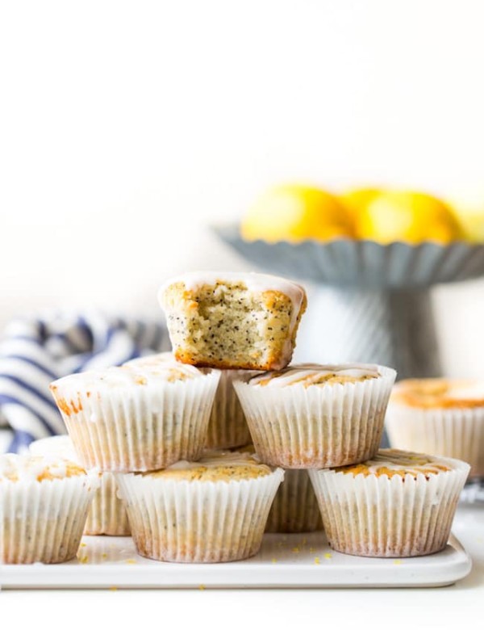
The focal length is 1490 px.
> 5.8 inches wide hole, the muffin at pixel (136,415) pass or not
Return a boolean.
True
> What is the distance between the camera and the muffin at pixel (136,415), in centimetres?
63.9 centimetres.
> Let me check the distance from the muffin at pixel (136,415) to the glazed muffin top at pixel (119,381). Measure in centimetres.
1.7 centimetres.
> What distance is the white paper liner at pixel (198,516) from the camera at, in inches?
24.7 inches.
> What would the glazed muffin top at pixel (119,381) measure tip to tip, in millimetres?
72 millimetres.
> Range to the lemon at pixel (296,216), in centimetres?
93.6 centimetres.
